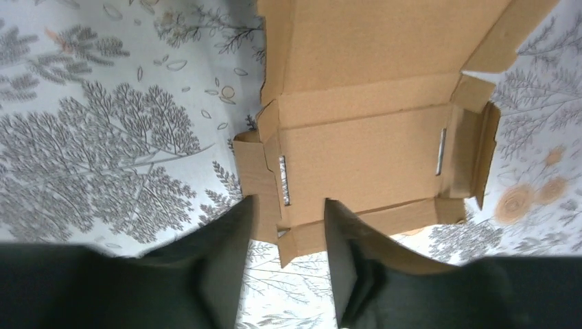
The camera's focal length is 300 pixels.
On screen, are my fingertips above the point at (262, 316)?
Yes.

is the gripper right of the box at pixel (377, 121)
No.

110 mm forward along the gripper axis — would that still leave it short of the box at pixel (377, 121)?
No.

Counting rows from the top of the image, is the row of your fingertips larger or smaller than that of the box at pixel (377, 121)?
Larger.

